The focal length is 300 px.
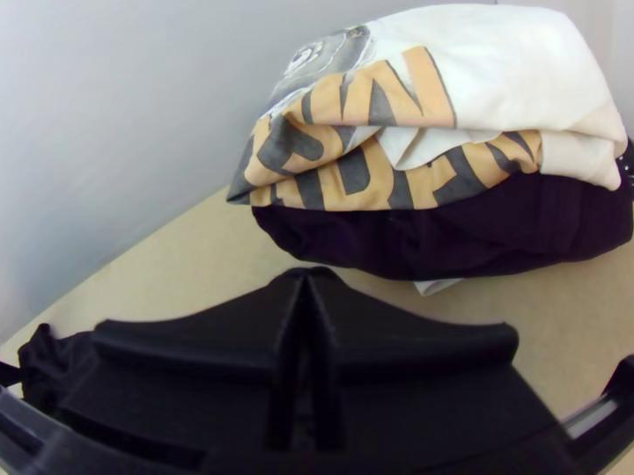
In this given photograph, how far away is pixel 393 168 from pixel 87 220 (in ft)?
1.858

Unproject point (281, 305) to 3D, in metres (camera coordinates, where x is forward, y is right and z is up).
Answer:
(0.069, -0.008, -0.016)

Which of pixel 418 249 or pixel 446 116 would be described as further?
pixel 418 249

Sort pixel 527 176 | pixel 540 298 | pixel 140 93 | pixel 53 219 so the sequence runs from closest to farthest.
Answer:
pixel 527 176, pixel 540 298, pixel 140 93, pixel 53 219

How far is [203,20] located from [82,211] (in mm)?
410

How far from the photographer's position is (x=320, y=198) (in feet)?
0.657

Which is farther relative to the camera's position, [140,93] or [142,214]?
[142,214]

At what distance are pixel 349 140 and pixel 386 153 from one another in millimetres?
28

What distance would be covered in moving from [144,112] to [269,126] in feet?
1.051

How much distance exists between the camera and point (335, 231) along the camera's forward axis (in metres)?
0.225

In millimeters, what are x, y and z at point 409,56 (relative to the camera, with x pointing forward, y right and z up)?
(156, 58, 110)

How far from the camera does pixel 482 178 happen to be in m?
0.164

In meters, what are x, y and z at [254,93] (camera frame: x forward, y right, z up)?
(0.435, -0.100, 0.227)

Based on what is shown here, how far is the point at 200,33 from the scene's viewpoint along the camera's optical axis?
1.100 ft

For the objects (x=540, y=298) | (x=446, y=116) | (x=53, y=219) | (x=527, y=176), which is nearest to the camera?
(x=446, y=116)

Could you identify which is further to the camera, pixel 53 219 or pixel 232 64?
pixel 53 219

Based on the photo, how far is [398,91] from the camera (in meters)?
0.147

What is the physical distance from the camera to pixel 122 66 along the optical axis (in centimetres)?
31.9

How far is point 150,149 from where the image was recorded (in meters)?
0.431

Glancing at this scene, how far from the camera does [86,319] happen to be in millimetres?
353

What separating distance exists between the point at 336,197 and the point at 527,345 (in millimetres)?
182

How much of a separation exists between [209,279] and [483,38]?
33.8 centimetres

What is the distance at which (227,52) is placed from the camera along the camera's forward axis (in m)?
0.371
